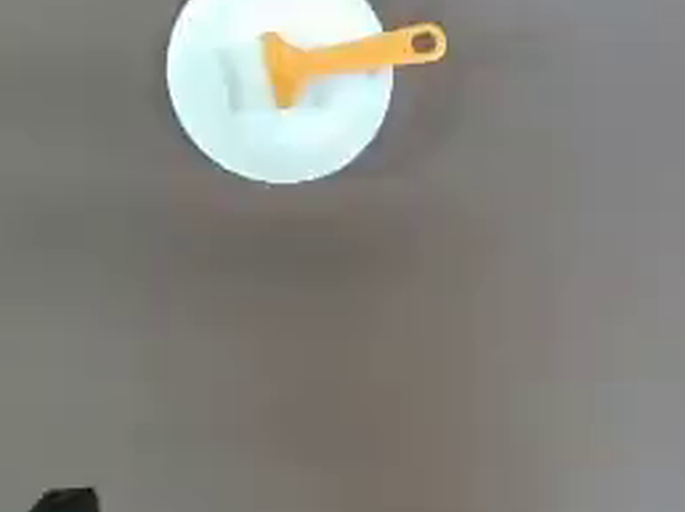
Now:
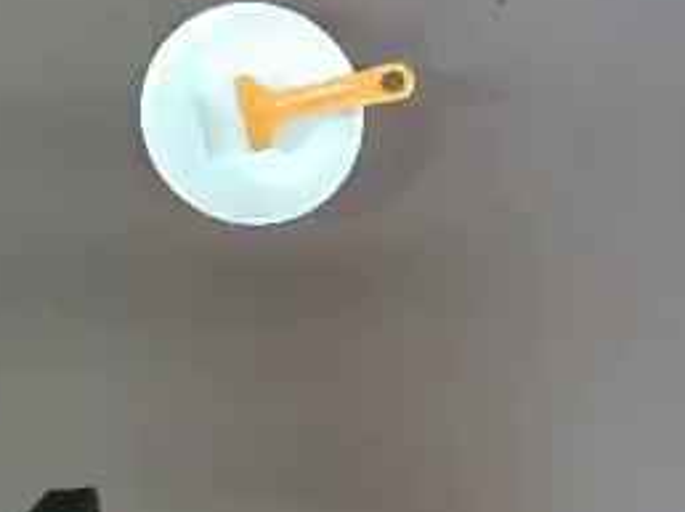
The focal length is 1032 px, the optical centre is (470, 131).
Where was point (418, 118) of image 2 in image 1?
[447, 80]
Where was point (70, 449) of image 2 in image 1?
[84, 404]
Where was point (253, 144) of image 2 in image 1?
[278, 102]
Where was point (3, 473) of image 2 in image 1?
[16, 426]
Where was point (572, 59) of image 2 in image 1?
[602, 27]
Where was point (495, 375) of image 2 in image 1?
[513, 342]
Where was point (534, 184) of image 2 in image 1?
[560, 152]
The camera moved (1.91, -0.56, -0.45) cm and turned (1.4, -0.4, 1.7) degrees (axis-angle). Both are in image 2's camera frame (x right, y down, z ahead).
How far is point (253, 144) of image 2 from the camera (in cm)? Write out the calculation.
Same point in image 1: (278, 102)
Lens distortion: small
Corrected for the turn = (278, 102) rotated by (-1.4, 0.4, -1.7) degrees = (285, 133)
Disparity in x = 285 - 253 = 32 px
Pixels from centre = 285 - 470 = -185 px
Depth = (focal length * move right - pixels from centre * move ahead) / disparity = (1032 * 1.91 - (-185) * (-0.45)) / 32 = (1971.12 - 83.25) / 32 = 1887.87 / 32 = 59.0 cm
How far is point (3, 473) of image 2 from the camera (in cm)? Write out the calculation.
Same point in image 1: (16, 426)
Lens distortion: small
Corrected for the turn = (16, 426) rotated by (-1.4, 0.4, -1.7) degrees = (31, 466)
Disparity in x = 31 - 3 = 28 px
Pixels from centre = 31 - 470 = -439 px
Depth = (focal length * move right - pixels from centre * move ahead) / disparity = (1032 * 1.91 - (-439) * (-0.45)) / 28 = (1971.12 - 197.55) / 28 = 1773.57 / 28 = 63.3 cm
